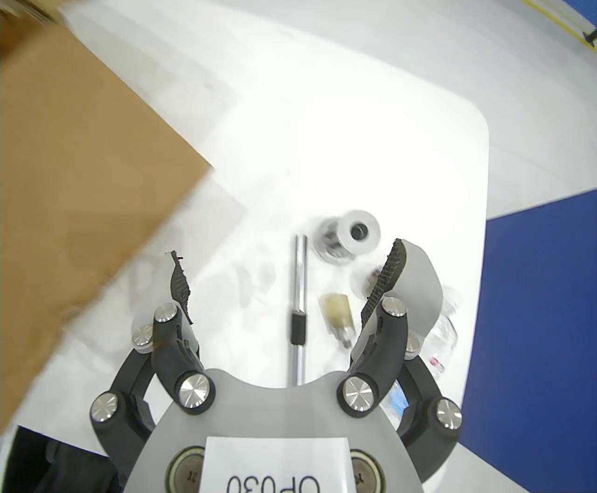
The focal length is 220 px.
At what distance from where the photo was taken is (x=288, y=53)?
31.3cm

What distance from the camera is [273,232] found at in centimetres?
27.5

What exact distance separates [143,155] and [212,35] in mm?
205

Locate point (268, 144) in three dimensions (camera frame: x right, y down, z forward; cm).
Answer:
(-2.4, -12.7, 29.1)

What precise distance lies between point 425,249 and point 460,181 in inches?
5.03

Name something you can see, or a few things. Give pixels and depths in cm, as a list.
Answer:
- small amber vial (336, 311): 24.9 cm
- silver pulley (349, 235): 22.0 cm
- metal rod (299, 279): 26.7 cm

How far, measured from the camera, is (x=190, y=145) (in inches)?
10.84

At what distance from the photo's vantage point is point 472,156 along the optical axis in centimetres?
33.5

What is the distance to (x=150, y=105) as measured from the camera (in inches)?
10.91

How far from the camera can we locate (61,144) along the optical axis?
0.805 ft

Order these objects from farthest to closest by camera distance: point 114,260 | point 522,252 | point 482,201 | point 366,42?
point 366,42
point 522,252
point 482,201
point 114,260

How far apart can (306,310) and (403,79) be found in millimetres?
383

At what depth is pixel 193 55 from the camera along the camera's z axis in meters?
0.293

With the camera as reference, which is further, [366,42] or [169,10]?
[366,42]

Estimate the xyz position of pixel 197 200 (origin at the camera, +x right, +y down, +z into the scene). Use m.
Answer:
(-0.107, -0.049, 0.268)

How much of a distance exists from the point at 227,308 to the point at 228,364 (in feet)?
0.196

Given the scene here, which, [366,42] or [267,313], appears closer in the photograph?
[267,313]

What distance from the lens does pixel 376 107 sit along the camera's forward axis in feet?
1.050
